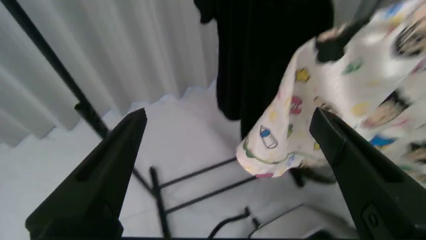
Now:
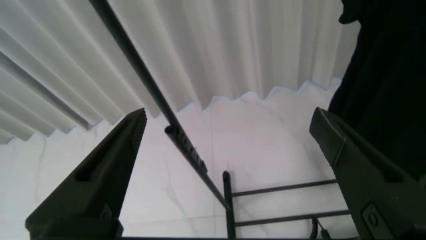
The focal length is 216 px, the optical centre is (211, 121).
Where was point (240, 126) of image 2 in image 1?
[161, 125]
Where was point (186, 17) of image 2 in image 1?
[92, 23]
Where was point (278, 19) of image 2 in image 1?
[180, 26]
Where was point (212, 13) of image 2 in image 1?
[118, 19]
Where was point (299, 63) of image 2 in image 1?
[205, 63]
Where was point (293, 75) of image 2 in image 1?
[201, 75]
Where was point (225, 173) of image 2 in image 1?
[151, 168]
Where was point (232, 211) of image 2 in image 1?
[161, 201]
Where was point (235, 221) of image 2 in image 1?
[166, 208]
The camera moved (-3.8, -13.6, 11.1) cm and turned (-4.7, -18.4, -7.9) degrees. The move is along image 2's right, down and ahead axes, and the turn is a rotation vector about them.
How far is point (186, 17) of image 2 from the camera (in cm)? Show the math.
Match in image 1: (92, 23)
Lens distortion: small
Without the rotation = (92, 23) rotated by (4.7, 18.4, 7.9) degrees = (182, 2)
Shift in y = 2 - 17 = -15 px
Pixels from centre = 2 - 121 = -119 px
Depth = (focal length * move down - pixels from centre * move ahead) / shift = (216 * (-13.6) - (-119) * 11.1) / (-15) = (-2937.6 - (-1320.9)) / (-15) = -1616.7 / (-15) = 107.8 cm
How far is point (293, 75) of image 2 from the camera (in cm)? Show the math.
Match in image 1: (201, 75)
Lens distortion: small
Without the rotation = (201, 75) rotated by (4.7, 18.4, 7.9) degrees = (281, 58)
Shift in y = 58 - 75 = -17 px
Pixels from centre = 58 - 121 = -63 px
Depth = (focal length * move down - pixels from centre * move ahead) / shift = (216 * (-13.6) - (-63) * 11.1) / (-17) = (-2937.6 - (-699.3)) / (-17) = -2238.3 / (-17) = 131.7 cm
